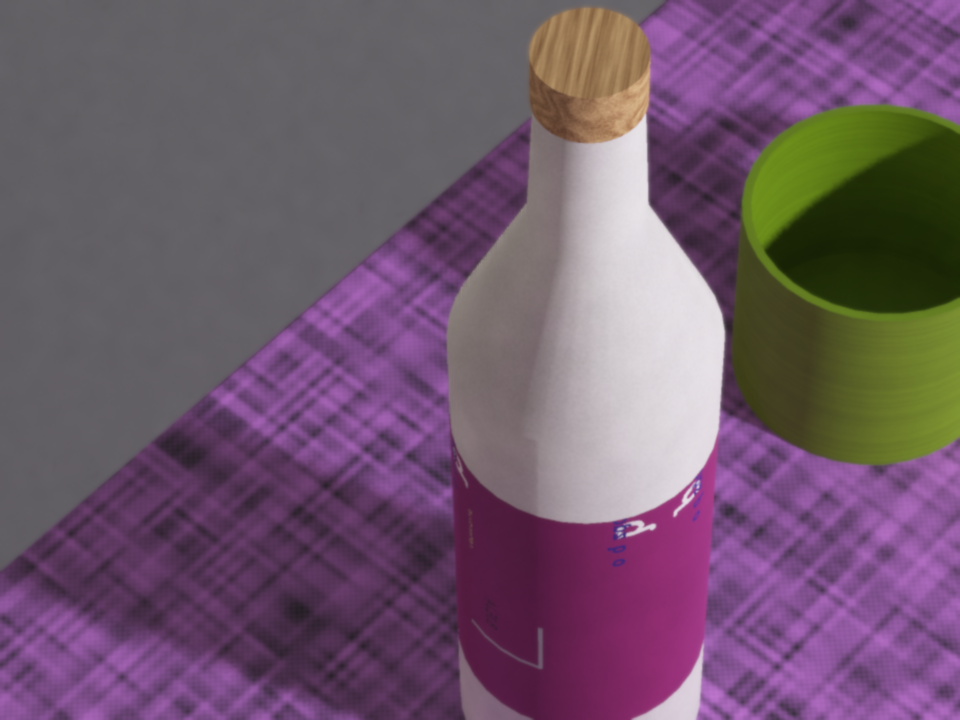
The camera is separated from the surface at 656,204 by 120.1cm.
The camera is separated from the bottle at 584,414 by 90.6cm.
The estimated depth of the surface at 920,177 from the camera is 114.3cm.
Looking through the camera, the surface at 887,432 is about 111.8cm away.
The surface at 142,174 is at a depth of 233.3cm.
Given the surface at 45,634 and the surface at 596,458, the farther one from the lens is the surface at 45,634.
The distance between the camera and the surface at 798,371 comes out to 110.5cm.
